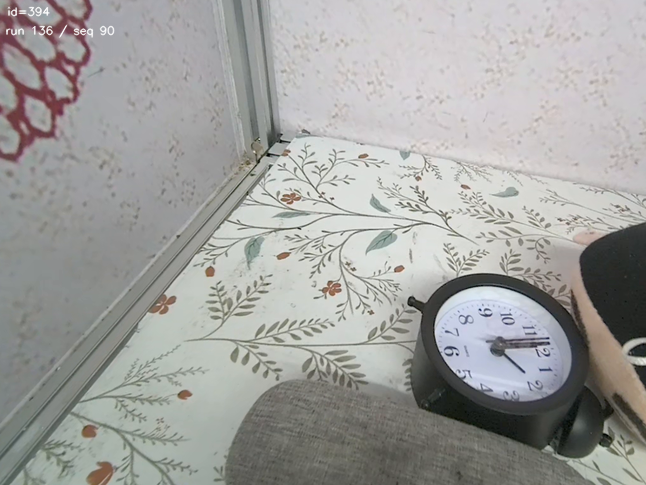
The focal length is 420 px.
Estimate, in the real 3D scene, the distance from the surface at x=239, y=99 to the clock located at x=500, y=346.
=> I'd say 12.5 in.
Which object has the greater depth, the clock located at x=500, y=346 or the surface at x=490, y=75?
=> It's the surface at x=490, y=75.
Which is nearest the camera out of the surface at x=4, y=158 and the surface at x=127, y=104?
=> The surface at x=4, y=158 sits closer.
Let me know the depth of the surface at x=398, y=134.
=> About 18.5 in from the camera.
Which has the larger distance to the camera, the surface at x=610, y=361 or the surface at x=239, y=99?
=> The surface at x=239, y=99, I'd say.
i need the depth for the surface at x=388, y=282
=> I'd say 11.5 in.
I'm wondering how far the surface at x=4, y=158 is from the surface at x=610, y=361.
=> Best guess: 12.8 in.
